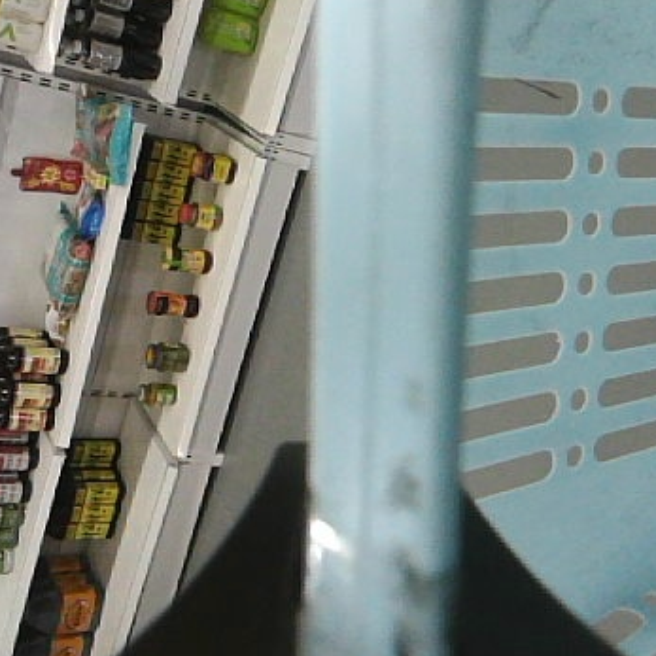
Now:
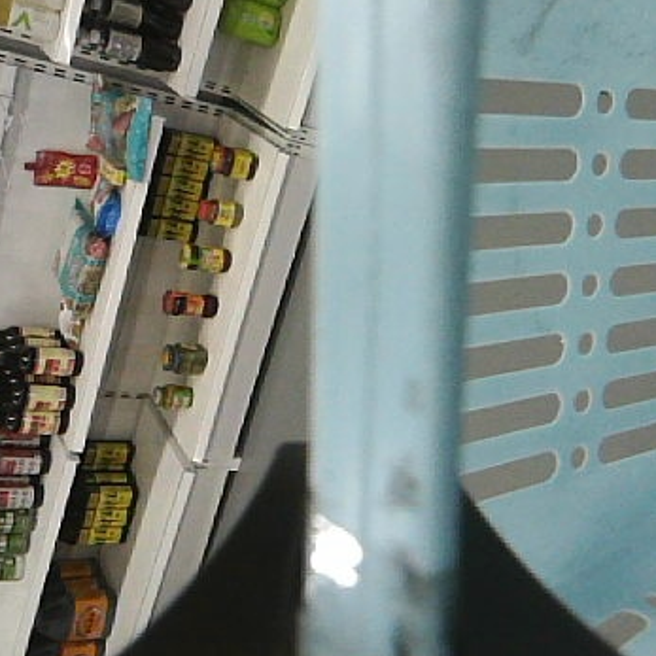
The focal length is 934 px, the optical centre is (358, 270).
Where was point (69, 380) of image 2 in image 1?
[54, 378]
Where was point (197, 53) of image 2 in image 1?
[177, 62]
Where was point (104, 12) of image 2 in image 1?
[87, 23]
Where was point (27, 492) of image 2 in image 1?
[15, 487]
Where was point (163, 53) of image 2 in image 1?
[144, 63]
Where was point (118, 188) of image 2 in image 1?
[101, 192]
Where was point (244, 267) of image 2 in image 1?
[224, 268]
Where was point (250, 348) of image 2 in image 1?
[231, 348]
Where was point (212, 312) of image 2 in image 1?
[194, 312]
